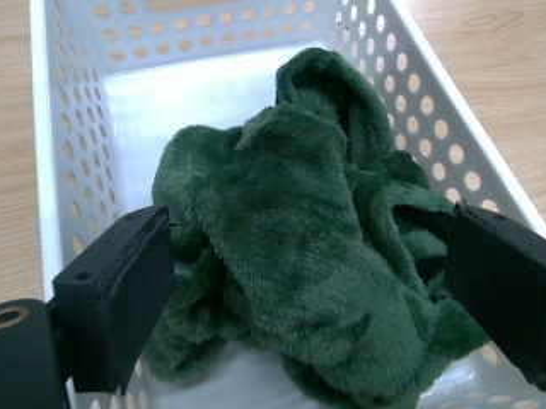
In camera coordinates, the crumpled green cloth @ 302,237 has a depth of 0.116 meters.
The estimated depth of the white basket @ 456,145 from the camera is 0.164 meters.
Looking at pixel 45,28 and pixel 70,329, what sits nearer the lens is pixel 70,329.
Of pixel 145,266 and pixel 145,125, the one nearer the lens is pixel 145,266.
